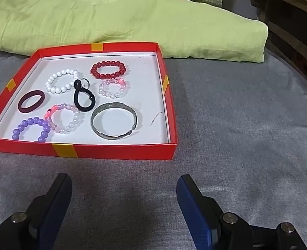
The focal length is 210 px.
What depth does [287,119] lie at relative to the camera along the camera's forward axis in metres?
0.325

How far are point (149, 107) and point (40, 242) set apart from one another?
0.836ft

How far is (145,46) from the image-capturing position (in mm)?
405

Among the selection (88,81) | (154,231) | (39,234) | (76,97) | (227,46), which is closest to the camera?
(39,234)

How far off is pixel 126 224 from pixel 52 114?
186 millimetres

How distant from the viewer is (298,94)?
0.390 metres

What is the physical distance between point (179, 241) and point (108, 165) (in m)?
0.115

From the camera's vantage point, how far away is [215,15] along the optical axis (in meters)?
0.434

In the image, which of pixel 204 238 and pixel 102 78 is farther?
pixel 102 78

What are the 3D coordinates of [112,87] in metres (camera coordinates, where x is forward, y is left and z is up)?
(0.328, 0.065, 0.060)

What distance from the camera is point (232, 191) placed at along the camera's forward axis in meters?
0.218

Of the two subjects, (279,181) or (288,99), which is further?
(288,99)

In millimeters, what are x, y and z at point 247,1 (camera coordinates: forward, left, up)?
(857, -507, 620)

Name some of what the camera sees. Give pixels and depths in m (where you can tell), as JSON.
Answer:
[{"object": "folded green blanket", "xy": [98, 25], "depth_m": 0.404}, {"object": "silver bangle", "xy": [115, 121]}, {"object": "red tray", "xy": [82, 149], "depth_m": 0.219}, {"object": "dark red ring", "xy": [31, 101]}]

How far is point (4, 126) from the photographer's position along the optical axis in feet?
0.823

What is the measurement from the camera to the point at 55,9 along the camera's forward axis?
1.323 ft

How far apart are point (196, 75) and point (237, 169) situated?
0.682 feet

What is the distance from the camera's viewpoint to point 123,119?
0.917ft
